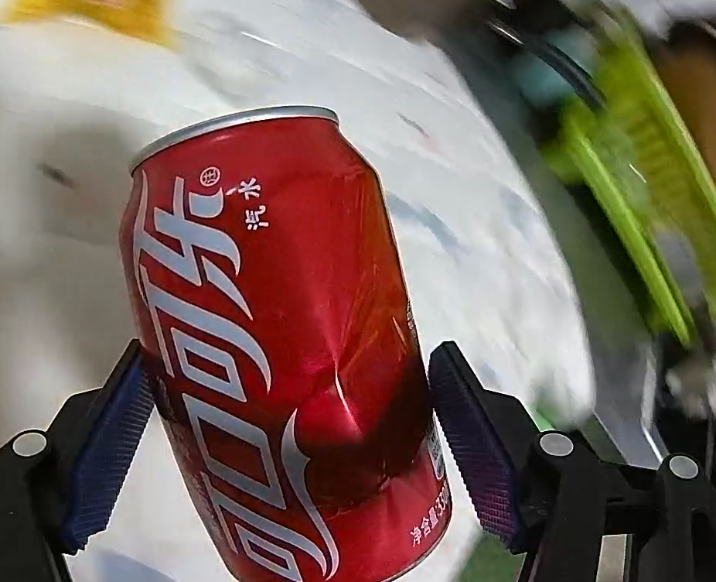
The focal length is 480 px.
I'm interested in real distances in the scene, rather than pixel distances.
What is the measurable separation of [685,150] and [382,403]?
1.643 feet

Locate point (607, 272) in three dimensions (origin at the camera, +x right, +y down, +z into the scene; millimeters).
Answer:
(324, -14, 558)

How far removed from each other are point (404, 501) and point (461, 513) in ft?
0.726

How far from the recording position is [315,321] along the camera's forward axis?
9.3 centimetres

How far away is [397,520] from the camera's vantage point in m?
0.100

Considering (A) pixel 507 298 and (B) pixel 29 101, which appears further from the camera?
(A) pixel 507 298

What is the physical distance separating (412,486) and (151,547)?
0.466 feet

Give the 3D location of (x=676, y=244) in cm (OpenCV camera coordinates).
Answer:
(38.5, -3.9, 47.7)

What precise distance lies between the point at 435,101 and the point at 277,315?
0.369 meters

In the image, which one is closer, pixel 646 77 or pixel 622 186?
pixel 646 77

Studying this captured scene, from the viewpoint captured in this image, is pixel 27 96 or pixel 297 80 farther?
pixel 297 80

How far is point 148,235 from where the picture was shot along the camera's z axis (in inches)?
3.70

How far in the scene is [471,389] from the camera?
0.102 meters

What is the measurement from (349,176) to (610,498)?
8.5cm

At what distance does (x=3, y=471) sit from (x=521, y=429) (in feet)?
0.316

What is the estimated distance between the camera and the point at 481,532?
0.988 feet

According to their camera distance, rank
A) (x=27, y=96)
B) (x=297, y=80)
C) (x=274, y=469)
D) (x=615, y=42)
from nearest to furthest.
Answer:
(x=274, y=469) → (x=27, y=96) → (x=297, y=80) → (x=615, y=42)

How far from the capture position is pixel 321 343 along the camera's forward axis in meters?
0.093

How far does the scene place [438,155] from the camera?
377mm

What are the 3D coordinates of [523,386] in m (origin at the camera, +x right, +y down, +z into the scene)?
(0.133, 0.079, 0.363)

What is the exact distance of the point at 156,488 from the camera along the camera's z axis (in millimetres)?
185

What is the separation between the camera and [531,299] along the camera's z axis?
1.301 ft

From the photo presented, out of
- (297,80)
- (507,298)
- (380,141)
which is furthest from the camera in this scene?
(507,298)
